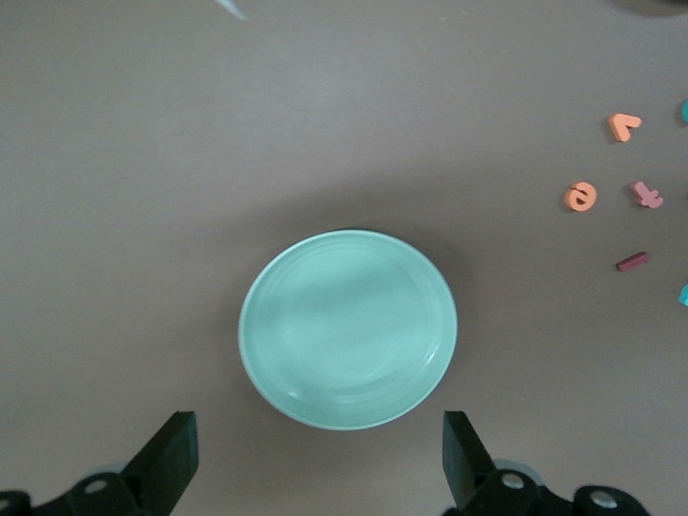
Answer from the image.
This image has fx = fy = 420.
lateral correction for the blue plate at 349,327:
right
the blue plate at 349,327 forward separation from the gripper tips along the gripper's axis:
9 inches
